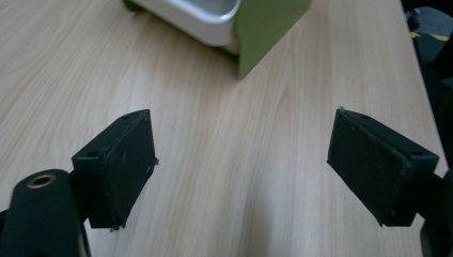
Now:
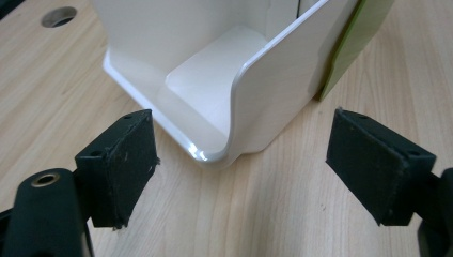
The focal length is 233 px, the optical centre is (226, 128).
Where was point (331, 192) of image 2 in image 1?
[240, 173]
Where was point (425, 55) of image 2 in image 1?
[349, 35]
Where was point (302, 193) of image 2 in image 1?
[210, 175]
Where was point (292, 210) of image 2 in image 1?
[196, 193]
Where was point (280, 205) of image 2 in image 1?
[185, 188]
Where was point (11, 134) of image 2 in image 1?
out of view
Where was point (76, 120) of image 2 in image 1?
out of view
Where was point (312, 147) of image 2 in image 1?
[227, 126]
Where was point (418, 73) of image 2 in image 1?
[340, 53]
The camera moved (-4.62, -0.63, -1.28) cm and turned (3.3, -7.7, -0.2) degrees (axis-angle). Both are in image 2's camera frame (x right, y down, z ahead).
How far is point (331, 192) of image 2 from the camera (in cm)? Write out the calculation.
Same point in image 1: (240, 173)
Lens distortion: small
Without the rotation = (240, 173) rotated by (-3.3, 7.7, 0.2) degrees = (272, 188)
Shift in x = 272 - 331 = -59 px
Pixels from centre = 272 - 226 = 46 px
Depth = (focal length * move right - pixels from centre * move ahead) / shift = (233 * (-4.62) - 46 * (-1.28)) / (-59) = (-1076.46 - (-58.88)) / (-59) = -1017.58 / (-59) = 17.2 cm
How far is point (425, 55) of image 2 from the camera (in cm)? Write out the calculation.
Same point in image 1: (349, 35)
Lens distortion: small
Without the rotation = (349, 35) rotated by (-3.3, 7.7, 0.2) degrees = (389, 44)
Shift in x = 389 - 425 = -36 px
Pixels from centre = 389 - 226 = 163 px
Depth = (focal length * move right - pixels from centre * move ahead) / shift = (233 * (-4.62) - 163 * (-1.28)) / (-36) = (-1076.46 - (-208.64)) / (-36) = -867.82 / (-36) = 24.1 cm
